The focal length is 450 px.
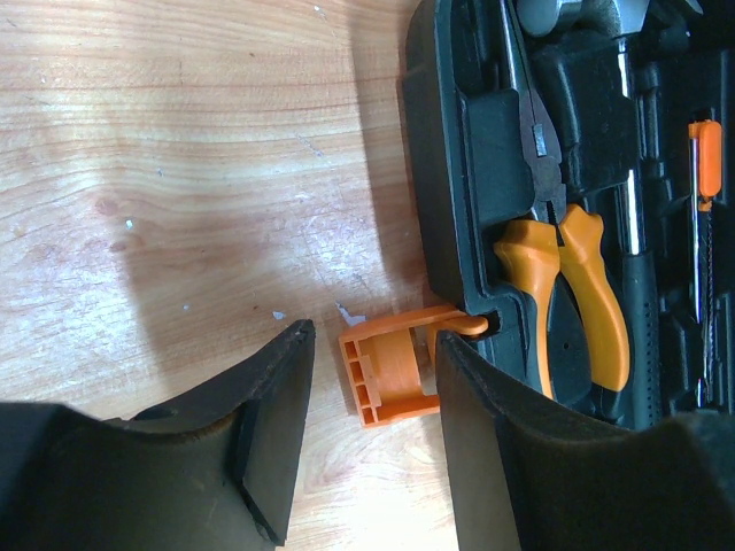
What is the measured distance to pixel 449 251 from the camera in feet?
0.462

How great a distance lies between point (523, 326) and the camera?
147 mm

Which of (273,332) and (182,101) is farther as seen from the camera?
(273,332)

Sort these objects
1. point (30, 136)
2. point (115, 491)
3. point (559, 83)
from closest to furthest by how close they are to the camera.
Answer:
point (115, 491)
point (30, 136)
point (559, 83)

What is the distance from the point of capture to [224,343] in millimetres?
141

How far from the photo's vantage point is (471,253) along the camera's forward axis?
0.454 feet

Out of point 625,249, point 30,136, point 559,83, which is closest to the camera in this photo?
point 30,136

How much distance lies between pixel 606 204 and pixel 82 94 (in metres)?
0.165

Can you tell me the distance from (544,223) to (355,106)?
7.3 centimetres

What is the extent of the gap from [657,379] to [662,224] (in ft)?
0.202

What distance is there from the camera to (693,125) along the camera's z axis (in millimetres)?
157

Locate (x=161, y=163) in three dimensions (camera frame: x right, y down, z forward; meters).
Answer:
(-0.060, -0.033, 0.126)

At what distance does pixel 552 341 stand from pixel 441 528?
0.317 feet

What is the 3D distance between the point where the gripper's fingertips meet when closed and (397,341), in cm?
1.1

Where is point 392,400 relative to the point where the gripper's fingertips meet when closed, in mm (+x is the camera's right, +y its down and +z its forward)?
(7, 24, 10)

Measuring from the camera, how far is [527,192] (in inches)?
5.68

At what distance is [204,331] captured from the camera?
0.453 ft

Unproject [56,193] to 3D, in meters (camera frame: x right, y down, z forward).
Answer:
(-0.084, -0.023, 0.117)

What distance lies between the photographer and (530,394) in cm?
8.9

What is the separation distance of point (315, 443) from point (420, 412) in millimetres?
39

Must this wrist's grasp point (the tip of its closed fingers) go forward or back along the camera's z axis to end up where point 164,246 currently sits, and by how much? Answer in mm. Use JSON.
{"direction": "back", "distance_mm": 20}

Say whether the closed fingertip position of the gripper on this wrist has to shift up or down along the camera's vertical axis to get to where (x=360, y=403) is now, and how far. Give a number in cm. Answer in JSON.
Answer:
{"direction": "down", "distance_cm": 2.4}

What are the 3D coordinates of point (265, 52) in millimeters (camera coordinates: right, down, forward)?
(-32, -68, 132)

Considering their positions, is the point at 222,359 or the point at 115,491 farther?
the point at 222,359

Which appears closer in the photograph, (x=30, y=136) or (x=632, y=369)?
(x=30, y=136)

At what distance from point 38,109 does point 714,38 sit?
20.9 cm

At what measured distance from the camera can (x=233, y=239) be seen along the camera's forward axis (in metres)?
0.137
